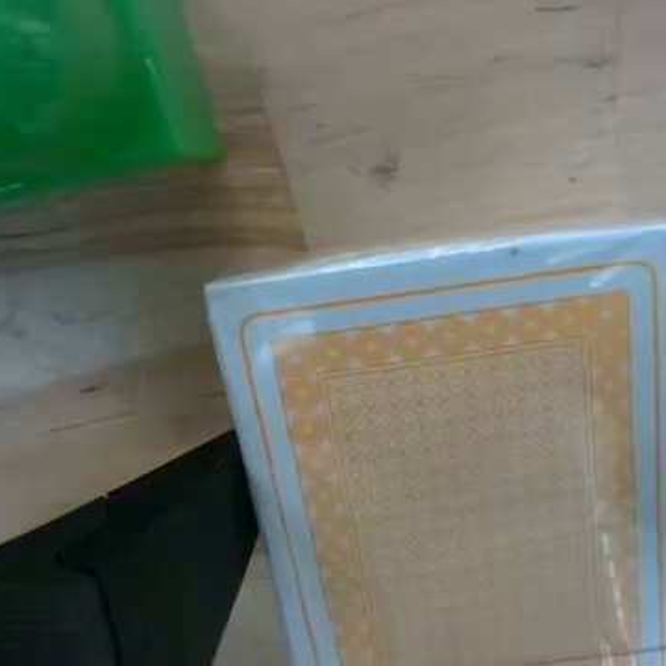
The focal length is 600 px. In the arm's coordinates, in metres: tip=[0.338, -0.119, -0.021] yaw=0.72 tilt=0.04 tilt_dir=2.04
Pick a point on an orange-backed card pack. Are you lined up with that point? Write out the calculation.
Orange-backed card pack: pixel (456, 382)
Spot straight below the gripper: (465, 442)
Error right in the image ≈ -0.004 m
Error up in the image ≈ 0.020 m
Image right, in the arm's axes = (cos(yaw), sin(yaw)) = (cos(0.72), sin(0.72)) = (0.752, 0.659)
Image up, in the arm's axes = (-sin(yaw), cos(yaw)) = (-0.659, 0.752)
Move = error right × image right + error up × image up = -0.004 × (0.752, 0.659) + 0.020 × (-0.659, 0.752) = (-0.016, 0.012) m
New position = tip + move = (0.338, -0.119) + (-0.016, 0.012) = (0.322, -0.107) m
Length of the move = √((-0.016)² + 0.012²) = 0.02000 m
Lined up (within 0.02 m)? 0.02000 ≥ 0.02, so no
